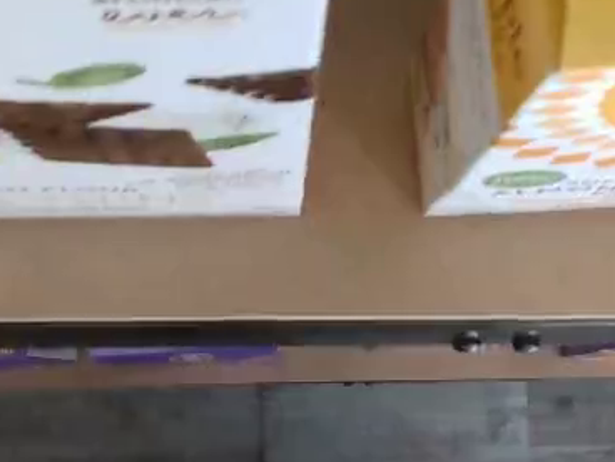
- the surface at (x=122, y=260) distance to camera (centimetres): 28.7
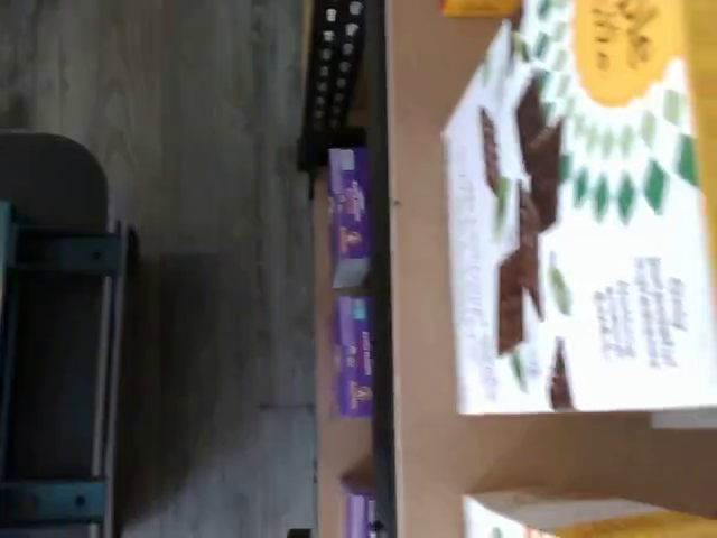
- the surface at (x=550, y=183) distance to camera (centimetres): 20.5
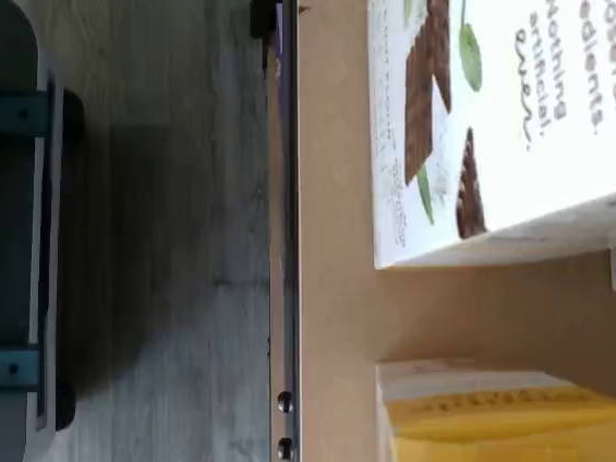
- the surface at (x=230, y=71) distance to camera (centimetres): 101.4
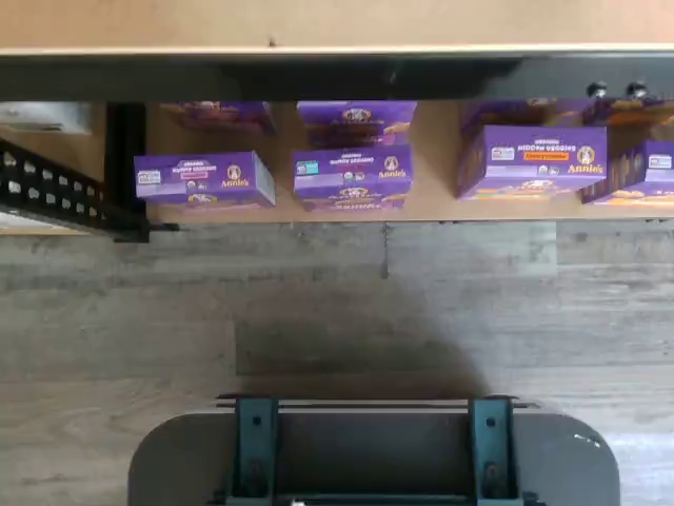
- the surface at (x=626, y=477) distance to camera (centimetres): 98.0
